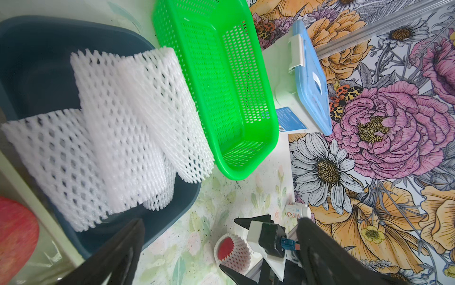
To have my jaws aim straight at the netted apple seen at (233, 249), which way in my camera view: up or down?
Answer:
down
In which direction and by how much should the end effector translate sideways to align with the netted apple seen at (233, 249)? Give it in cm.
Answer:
2.0 to the right
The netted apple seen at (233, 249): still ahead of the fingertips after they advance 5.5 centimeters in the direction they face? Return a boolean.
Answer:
true
